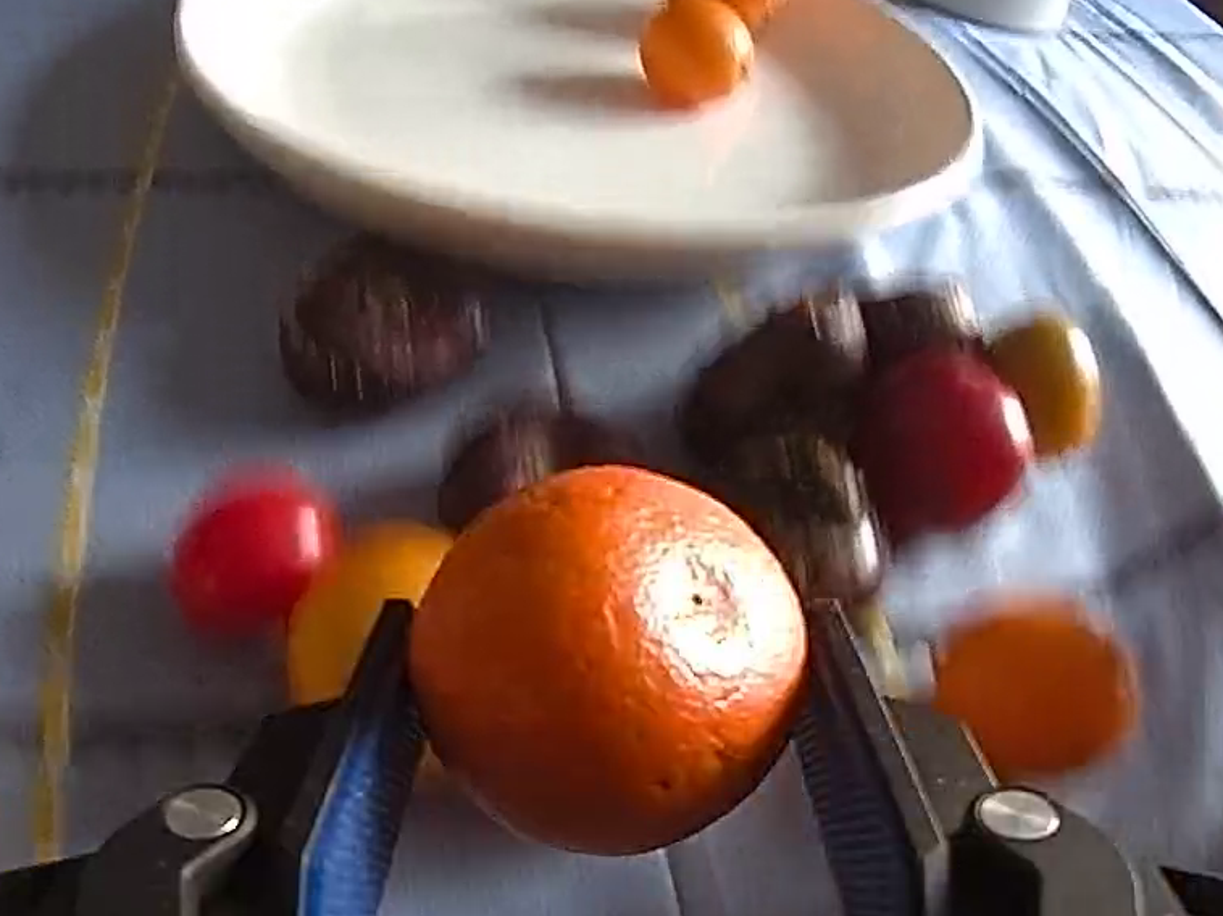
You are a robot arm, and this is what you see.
Check whether the small orange located at x=607, y=649 measures more than 0.02 metres from side to side. Answer yes or no. -> Yes.
Between the white plate and the small orange located at x=607, y=649, which is at greater depth? Answer in a sentence. -> The white plate sits farther back.
The red tomato located at x=258, y=541 — depth (metres)? Tell me briefly. -> Maybe 0.156 metres.
